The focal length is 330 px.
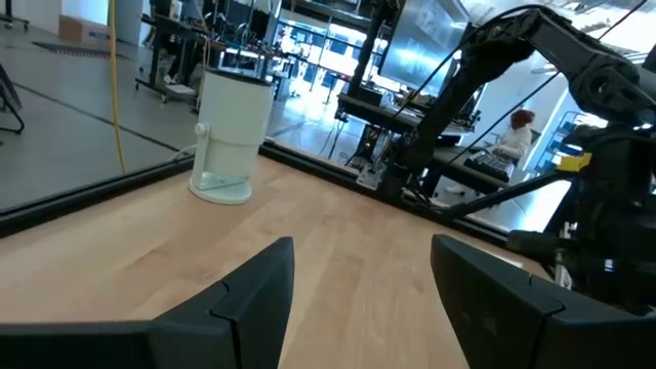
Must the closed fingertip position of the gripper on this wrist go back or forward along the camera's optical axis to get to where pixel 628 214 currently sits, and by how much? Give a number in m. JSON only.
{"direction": "forward", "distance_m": 0.200}

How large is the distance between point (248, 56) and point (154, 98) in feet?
4.44

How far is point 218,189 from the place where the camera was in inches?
21.38

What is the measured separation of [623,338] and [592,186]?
0.37m

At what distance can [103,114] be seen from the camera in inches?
121.10

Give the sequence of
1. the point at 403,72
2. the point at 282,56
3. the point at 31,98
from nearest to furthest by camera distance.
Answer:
the point at 403,72
the point at 31,98
the point at 282,56

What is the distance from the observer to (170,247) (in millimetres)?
395

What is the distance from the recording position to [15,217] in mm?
337

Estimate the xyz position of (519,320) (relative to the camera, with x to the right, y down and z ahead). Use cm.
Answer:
(3.7, 2.6, 6.4)

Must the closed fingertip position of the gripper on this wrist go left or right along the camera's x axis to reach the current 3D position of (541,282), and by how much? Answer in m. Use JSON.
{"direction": "right", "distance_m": 0.035}

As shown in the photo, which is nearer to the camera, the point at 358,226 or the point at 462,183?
the point at 358,226

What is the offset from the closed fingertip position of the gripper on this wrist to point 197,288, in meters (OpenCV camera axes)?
(-0.151, 0.087, 0.240)

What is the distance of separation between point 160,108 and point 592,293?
4.31 m

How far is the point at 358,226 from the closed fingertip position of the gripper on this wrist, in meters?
0.51

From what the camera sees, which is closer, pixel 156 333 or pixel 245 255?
pixel 156 333

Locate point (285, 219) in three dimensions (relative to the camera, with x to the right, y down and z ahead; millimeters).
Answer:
(-75, 53, 549)

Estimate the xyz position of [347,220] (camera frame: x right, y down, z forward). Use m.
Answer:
(0.032, 0.061, 0.622)

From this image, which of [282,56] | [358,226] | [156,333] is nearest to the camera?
[156,333]

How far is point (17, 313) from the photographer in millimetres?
265

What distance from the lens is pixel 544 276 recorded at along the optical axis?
0.67 m

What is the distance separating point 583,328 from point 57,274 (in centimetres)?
39.8

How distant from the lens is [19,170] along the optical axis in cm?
194.3

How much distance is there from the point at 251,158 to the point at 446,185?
36.74 inches

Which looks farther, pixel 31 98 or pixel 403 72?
pixel 31 98

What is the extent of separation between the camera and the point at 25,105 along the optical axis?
110.74 inches

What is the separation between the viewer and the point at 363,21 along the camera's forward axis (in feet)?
14.53

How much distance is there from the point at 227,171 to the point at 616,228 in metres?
0.49
